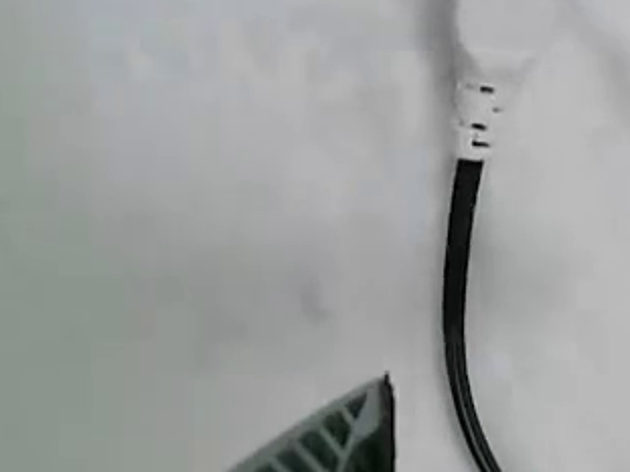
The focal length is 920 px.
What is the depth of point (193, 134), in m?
0.176
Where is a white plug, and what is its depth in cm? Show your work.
Position in the image: (509, 3)
Endpoints: (454, 10), (560, 10)
Apparent span = 560 - 454 = 106 px
Real span ~ 1.8 cm
Depth = focal length * real span / apparent span = 920 * 1.8 / 106 = 15.6 cm
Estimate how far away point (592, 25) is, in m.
0.159
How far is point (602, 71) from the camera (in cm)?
16.1
